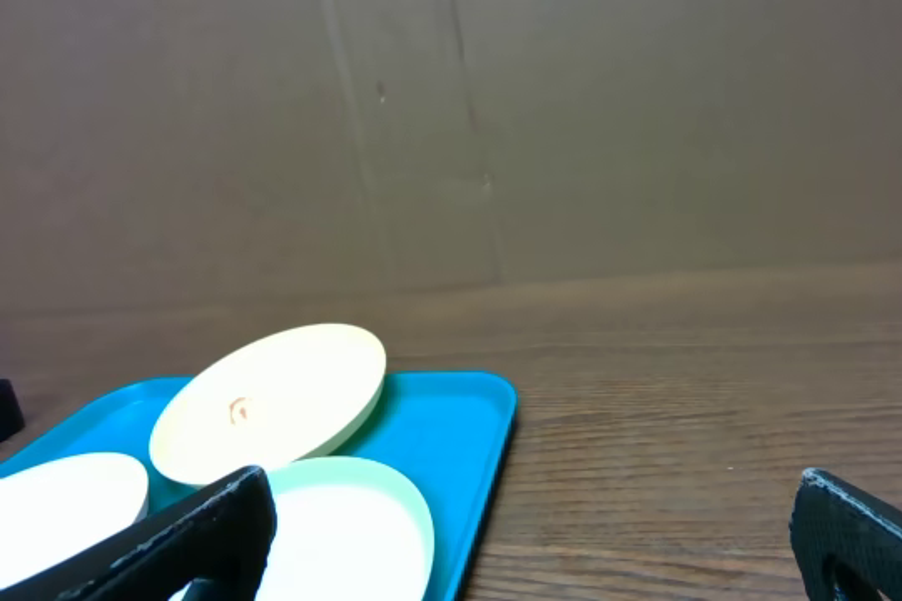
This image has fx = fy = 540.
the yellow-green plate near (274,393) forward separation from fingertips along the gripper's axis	12.7 inches.
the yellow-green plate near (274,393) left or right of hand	Left.
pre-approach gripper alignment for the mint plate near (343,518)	Left: 4.6 inches / down: 7.7 inches.
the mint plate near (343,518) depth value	13.3 inches.
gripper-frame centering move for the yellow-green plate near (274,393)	Left: 8.9 inches / down: 7.9 inches.
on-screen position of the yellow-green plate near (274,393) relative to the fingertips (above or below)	Above.
